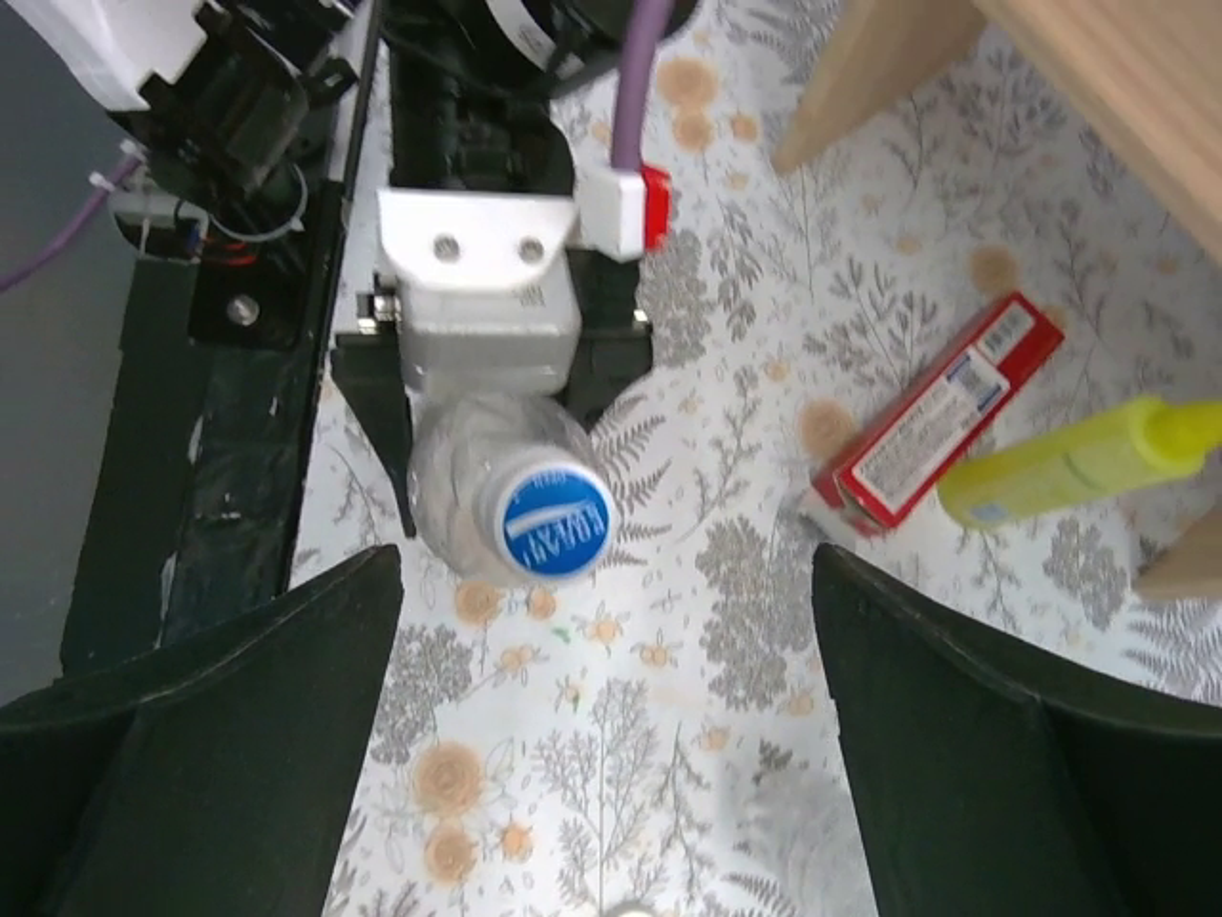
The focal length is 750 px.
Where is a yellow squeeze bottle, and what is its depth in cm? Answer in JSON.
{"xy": [1148, 440], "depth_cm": 33.8}
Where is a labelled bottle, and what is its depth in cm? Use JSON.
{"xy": [510, 497], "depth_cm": 16.5}
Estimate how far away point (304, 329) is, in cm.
49.4
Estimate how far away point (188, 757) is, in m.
0.07
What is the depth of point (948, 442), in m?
0.47
